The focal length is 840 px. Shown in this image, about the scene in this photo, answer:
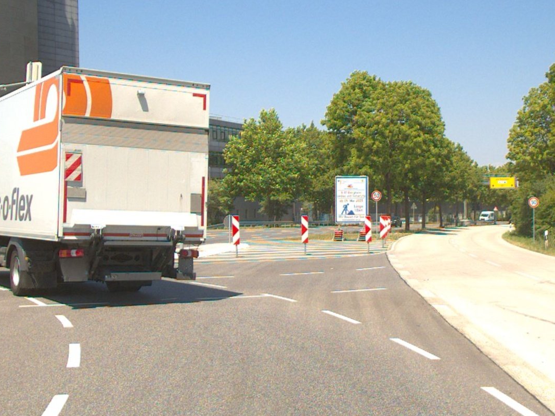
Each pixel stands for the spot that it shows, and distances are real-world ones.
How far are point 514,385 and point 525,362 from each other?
139cm

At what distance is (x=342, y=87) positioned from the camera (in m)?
73.0

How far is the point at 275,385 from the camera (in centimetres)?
748

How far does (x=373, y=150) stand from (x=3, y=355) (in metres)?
62.2

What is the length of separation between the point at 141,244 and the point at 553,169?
58718 mm

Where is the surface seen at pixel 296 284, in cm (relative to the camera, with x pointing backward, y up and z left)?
(-1837, -160, -42)

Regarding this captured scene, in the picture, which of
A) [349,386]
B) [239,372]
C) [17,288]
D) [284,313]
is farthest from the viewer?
[17,288]

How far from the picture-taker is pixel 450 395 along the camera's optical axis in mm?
7025

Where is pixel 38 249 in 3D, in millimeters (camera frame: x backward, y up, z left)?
(-14837, -701, 4192)

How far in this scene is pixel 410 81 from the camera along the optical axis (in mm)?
76169

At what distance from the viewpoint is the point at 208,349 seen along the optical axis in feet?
30.7

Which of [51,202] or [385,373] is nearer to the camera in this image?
[385,373]

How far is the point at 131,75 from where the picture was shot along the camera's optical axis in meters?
13.3

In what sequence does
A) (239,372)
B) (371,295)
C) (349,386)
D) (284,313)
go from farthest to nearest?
(371,295) > (284,313) > (239,372) > (349,386)

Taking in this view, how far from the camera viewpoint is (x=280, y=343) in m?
9.76

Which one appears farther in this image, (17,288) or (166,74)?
(17,288)

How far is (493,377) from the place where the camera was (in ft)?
25.7

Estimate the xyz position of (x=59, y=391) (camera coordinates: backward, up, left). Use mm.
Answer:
(-7137, -1473, 1841)

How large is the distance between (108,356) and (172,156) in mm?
5236

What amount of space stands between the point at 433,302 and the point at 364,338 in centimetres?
494

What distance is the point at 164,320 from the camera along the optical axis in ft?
39.0

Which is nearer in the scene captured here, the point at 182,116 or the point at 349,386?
the point at 349,386

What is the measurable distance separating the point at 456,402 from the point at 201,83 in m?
8.42
